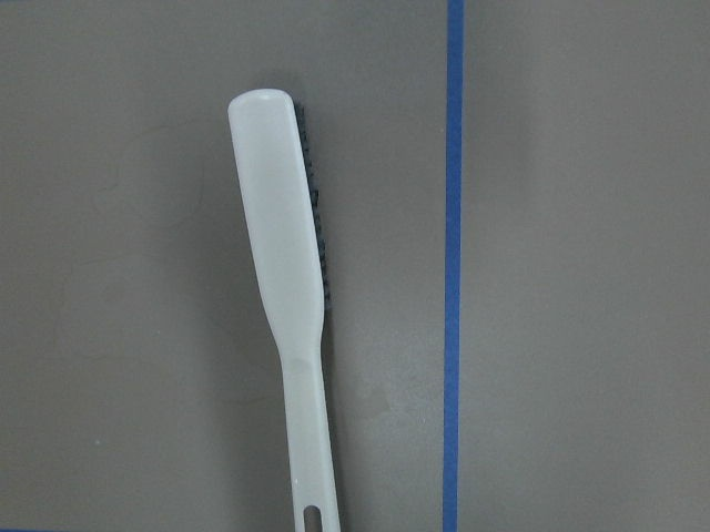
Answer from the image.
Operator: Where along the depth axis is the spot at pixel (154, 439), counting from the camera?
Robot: about 14.7 in
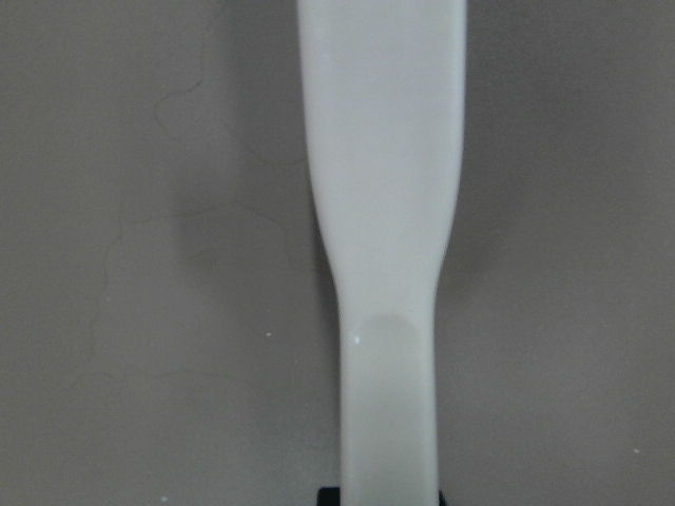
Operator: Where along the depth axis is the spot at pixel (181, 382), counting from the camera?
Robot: about 8.7 in
